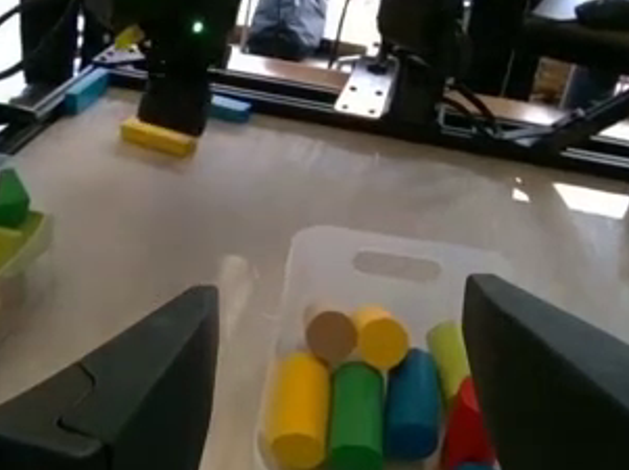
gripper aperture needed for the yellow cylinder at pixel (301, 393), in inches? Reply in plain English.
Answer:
The yellow cylinder at pixel (301, 393) is approximately 1.2 inches in width.
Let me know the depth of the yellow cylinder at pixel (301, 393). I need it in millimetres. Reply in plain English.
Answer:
The yellow cylinder at pixel (301, 393) sits 375 millimetres from the camera.
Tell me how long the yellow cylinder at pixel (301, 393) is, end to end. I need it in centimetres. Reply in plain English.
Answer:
Lengthwise, the yellow cylinder at pixel (301, 393) comes in at around 6.4 centimetres.
